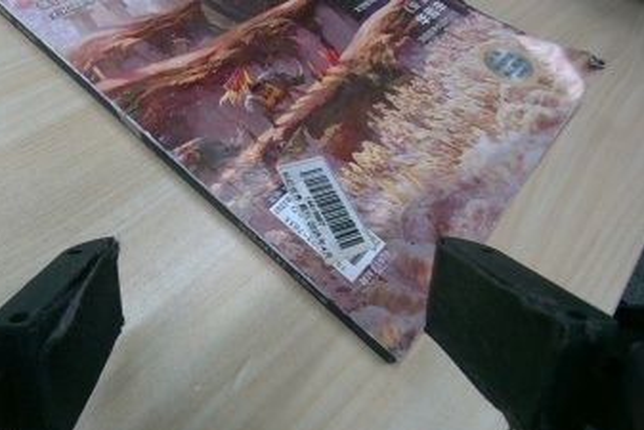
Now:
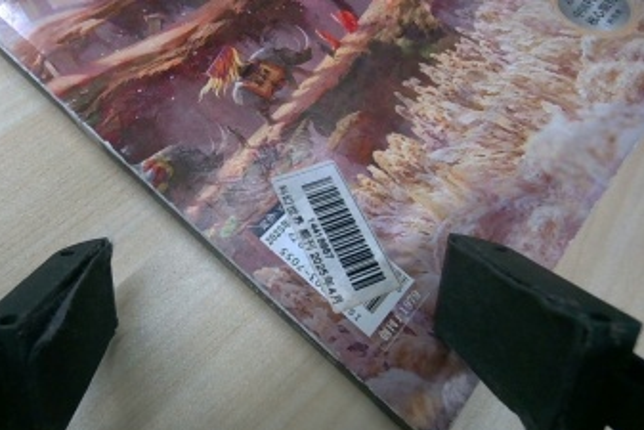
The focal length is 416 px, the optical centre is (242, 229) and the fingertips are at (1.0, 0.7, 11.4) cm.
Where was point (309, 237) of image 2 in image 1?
[306, 210]
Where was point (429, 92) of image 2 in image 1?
[392, 114]
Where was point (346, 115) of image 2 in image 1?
[332, 125]
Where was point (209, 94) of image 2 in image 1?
[226, 102]
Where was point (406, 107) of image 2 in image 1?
[375, 123]
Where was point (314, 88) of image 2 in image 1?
[307, 104]
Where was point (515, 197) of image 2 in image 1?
[455, 192]
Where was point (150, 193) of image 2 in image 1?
[180, 174]
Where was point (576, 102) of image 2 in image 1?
[496, 129]
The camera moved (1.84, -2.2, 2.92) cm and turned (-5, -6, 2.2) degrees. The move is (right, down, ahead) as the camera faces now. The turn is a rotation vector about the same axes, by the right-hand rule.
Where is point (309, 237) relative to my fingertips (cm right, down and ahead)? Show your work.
Match in image 1: (306, 210)
Lens distortion: small
Corrected for the turn = (306, 210) rotated by (5, 6, -2.2) degrees = (351, 169)
Disparity in y = 169 − 237 = -68 px
Pixels from centre = 169 − 229 = -60 px
Depth = (focal length × move down − pixels from centre × move ahead) / disparity = (416 × (-2.2) − (-60) × 2.92) / (-68) = (-915.2 − (-175.2)) / (-68) = -740 / (-68) = 10.9 cm
Right of the camera = (x − centre x) × depth / focal length = (309 − 242) × 10.9 / 416 = 1.8 cm
Down from the camera = (y − centre y) × depth / focal length = (237 − 229) × 10.9 / 416 = 0.2 cm
Offset = (right, down, depth) − fingertips = (1.8, 0.2, 10.9) − (1.0, 0.7, 11.4) = (0.8, -0.5, -0.5) cm
Is that point where the fingertips would close? yes
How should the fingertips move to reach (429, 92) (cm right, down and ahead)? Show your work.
Match in image 1: (392, 114)
Lens distortion: small
Corrected for the turn = (392, 114) rotated by (5, 6, -2.2) degrees = (443, 60)
Disparity in y = 60 − 92 = -32 px
Pixels from centre = 60 − 229 = -169 px
Depth = (focal length × move down − pixels from centre × move ahead) / disparity = (416 × (-2.2) − (-169) × 2.92) / (-32) = (-915.2 − (-493.48)) / (-32) = -421.72 / (-32) = 13.2 cm
Right of the camera = (x − centre x) × depth / focal length = (429 − 242) × 13.2 / 416 = 5.9 cm
Down from the camera = (y − centre y) × depth / focal length = (92 − 229) × 13.2 / 416 = -4.3 cm
Offset = (right, down, depth) − fingertips = (5.9, -4.3, 13.2) − (1.0, 0.7, 11.4) = (4.9, -5.0, 1.8) cm
Is that point where the fingertips would close? no
